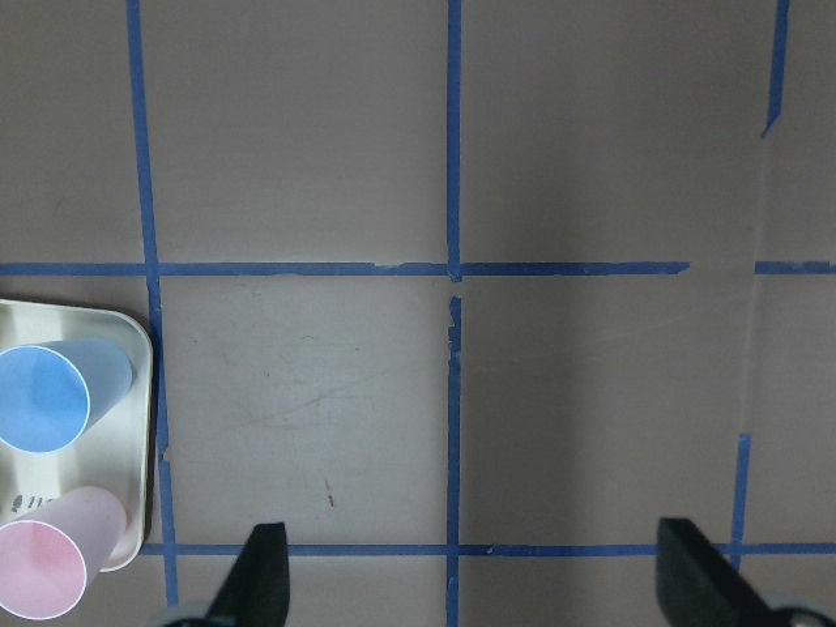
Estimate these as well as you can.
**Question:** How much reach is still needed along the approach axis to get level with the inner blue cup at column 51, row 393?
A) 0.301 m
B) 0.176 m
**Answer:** A

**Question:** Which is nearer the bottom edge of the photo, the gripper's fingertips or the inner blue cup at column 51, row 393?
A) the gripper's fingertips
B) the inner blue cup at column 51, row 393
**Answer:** A

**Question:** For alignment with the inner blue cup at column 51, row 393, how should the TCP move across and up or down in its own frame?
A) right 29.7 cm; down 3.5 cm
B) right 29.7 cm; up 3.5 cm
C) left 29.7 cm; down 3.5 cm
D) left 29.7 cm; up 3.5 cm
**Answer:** C

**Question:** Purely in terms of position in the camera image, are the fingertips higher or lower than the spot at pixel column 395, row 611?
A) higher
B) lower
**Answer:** A

